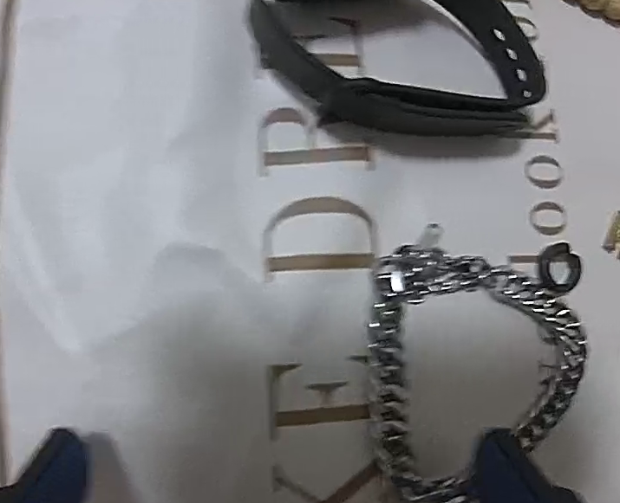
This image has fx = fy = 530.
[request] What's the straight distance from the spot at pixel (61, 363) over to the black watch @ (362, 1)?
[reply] 5.0 in
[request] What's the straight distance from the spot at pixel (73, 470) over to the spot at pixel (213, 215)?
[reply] 2.7 in
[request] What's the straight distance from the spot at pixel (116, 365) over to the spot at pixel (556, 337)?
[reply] 4.5 in
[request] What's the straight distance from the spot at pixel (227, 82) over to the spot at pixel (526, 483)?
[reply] 4.6 in
